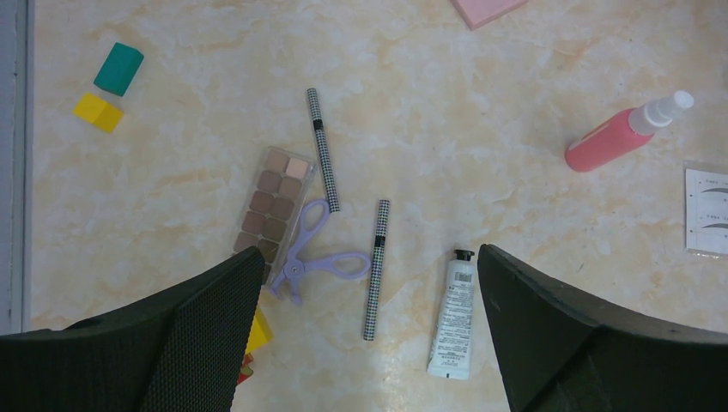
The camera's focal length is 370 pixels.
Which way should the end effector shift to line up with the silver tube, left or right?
right
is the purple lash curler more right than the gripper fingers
no
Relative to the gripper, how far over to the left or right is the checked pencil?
0.6 cm to the right
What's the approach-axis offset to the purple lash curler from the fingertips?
8.9 cm
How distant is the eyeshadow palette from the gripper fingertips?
22.6 cm
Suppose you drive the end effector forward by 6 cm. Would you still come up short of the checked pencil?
yes
